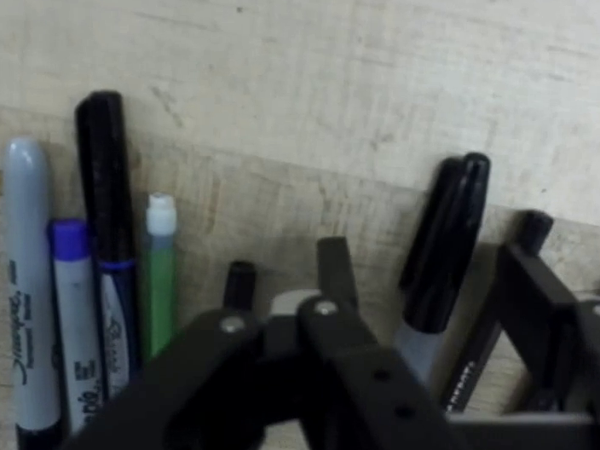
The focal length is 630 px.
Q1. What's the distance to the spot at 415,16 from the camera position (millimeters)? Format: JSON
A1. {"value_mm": 155}

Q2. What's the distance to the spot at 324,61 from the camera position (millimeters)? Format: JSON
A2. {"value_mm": 160}

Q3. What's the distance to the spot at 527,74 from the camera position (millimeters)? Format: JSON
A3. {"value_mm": 160}

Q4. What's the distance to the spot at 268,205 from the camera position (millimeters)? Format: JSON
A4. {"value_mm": 173}

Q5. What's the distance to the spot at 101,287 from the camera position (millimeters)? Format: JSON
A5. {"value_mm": 174}

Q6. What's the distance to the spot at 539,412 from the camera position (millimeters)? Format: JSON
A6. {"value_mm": 188}

